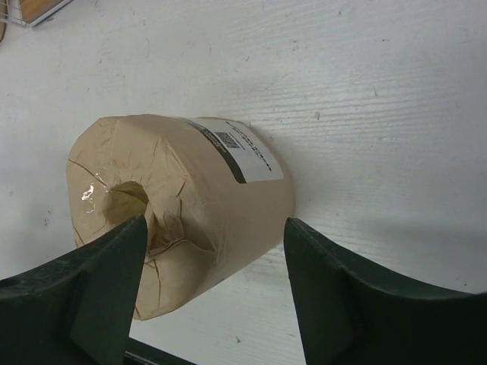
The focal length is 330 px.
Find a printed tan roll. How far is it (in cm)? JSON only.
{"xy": [191, 172], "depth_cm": 14.9}
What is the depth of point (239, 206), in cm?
16.7
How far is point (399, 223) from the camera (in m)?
0.209
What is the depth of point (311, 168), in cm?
23.5
